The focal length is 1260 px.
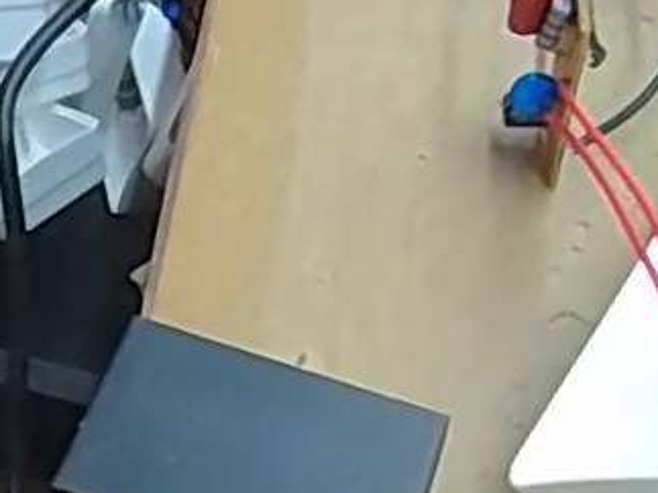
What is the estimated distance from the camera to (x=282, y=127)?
0.23m

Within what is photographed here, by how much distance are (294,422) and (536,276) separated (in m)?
0.06

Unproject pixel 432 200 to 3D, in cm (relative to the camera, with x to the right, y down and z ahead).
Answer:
(1.8, -0.8, 22.3)

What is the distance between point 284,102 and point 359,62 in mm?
18

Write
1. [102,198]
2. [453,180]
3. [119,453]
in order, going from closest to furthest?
[119,453], [453,180], [102,198]

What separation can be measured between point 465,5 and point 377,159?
0.04 m

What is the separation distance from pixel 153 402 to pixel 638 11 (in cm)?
13.3

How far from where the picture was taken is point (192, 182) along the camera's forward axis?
226 mm

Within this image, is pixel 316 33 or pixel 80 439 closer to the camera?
pixel 80 439

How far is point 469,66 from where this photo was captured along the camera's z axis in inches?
9.50

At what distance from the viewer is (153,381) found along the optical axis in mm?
179

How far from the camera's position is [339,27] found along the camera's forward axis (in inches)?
9.73

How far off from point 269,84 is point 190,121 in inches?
0.68

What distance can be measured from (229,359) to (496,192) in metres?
0.07

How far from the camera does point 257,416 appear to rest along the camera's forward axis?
0.18 metres

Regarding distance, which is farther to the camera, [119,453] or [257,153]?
[257,153]

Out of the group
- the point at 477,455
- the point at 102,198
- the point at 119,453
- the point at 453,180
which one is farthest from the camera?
the point at 102,198

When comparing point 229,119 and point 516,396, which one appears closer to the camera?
point 516,396

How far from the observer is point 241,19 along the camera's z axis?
0.810ft

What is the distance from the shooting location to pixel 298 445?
0.17 metres

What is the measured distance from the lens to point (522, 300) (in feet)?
0.69

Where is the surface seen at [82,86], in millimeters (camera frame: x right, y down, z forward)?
(-98, -64, 496)

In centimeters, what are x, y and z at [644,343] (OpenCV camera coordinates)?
(4.8, 1.4, 19.2)
